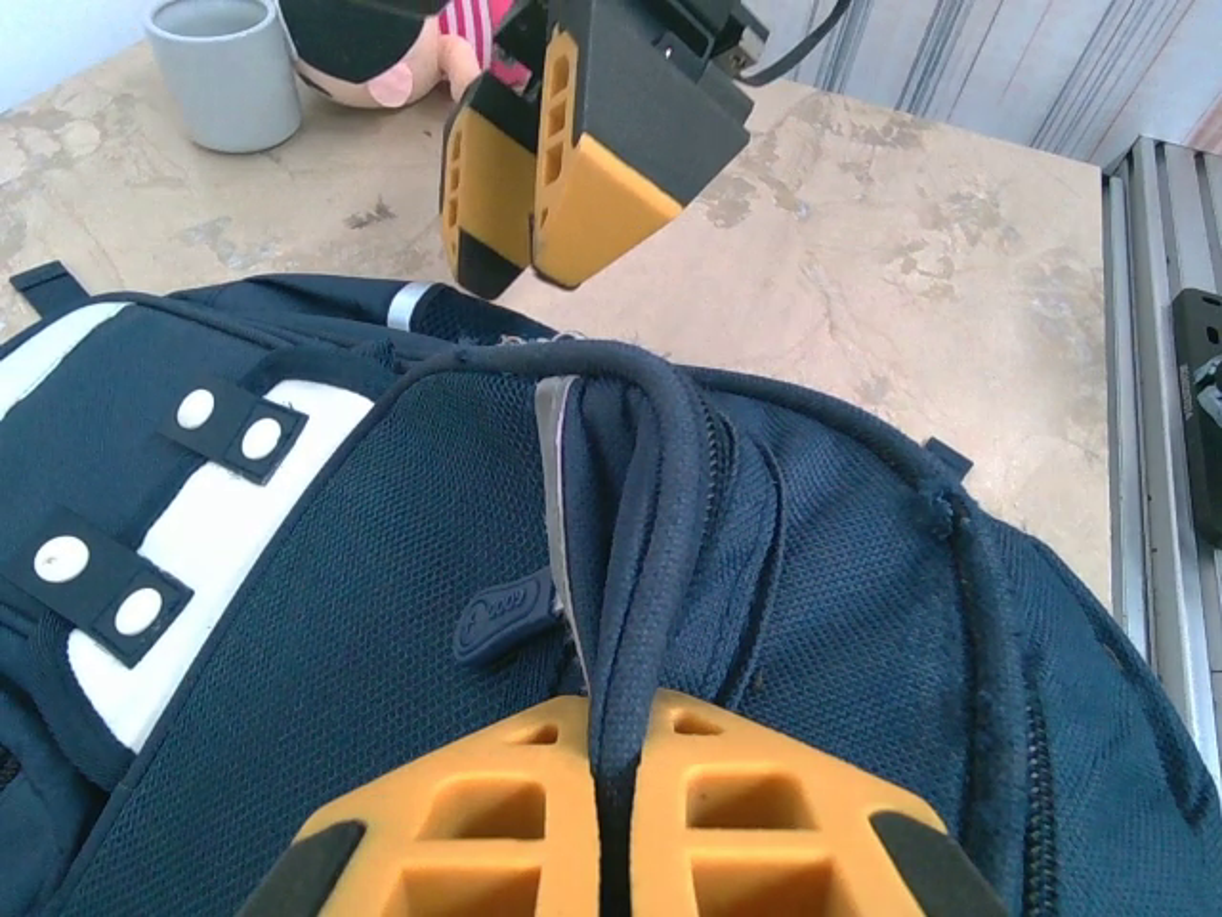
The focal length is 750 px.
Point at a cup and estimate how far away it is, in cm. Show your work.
Pixel: (226, 73)
Endpoints: (167, 87), (291, 57)
Size in the image = √((291 - 167)² + (87 - 57)²) = 128 px
Physical size ≈ 7.6 cm
Distance from the camera = focal length × physical size / size in the image = 750 × 7.6 / 128 = 44.5 cm
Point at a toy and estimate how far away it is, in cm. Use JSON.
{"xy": [411, 58], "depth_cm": 48.2}
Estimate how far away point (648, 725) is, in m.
0.078
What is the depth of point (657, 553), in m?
0.085
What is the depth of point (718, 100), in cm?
21.2
